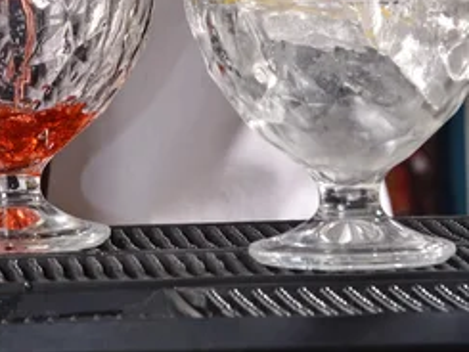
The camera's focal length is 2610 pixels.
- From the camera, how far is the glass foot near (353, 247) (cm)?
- 80.2 centimeters
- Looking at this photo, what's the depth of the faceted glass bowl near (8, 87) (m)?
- 0.858 meters
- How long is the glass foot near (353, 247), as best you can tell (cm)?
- 6.3 centimeters
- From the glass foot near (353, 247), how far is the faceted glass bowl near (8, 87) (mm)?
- 129 millimeters
